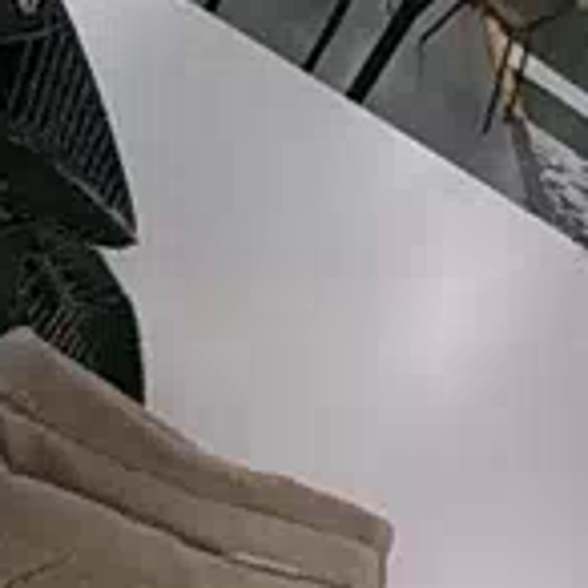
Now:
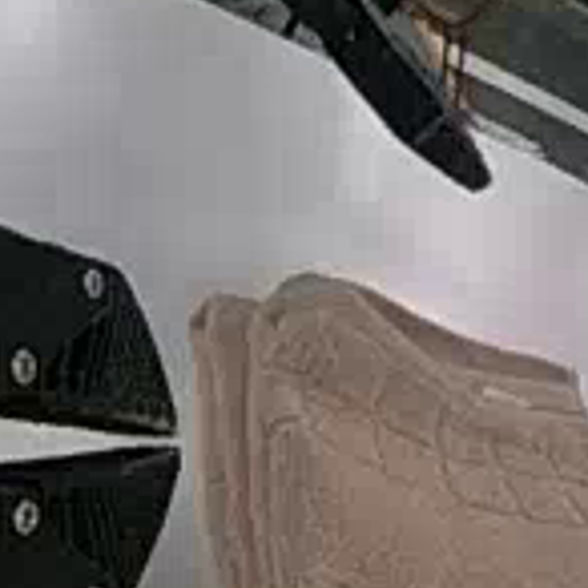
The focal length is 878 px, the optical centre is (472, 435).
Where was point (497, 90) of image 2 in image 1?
[558, 101]
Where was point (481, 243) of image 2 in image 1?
[385, 303]
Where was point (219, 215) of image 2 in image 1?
hidden
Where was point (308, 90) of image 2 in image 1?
[230, 91]
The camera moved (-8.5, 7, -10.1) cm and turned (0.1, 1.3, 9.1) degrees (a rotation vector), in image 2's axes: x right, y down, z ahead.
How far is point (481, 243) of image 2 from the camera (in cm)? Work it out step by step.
In image 1: (385, 303)
Lens distortion: small
Corrected for the turn = (385, 303) rotated by (-0.1, -1.3, -9.1) degrees = (345, 321)
Parallax in x = 345 − 481 = -136 px
Pixels from centre = 345 − 472 = -127 px
Depth = (focal length × move right − pixels from centre × move ahead) / parallax = (878 × (-8.5) − (-127) × (-10.1)) / (-136) = (-7463 − 1282.7) / (-136) = -8745.7 / (-136) = 64.3 cm
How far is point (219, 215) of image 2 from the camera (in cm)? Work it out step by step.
In image 1: hidden, so can't triangulate
Depth ≈ 47.4 cm
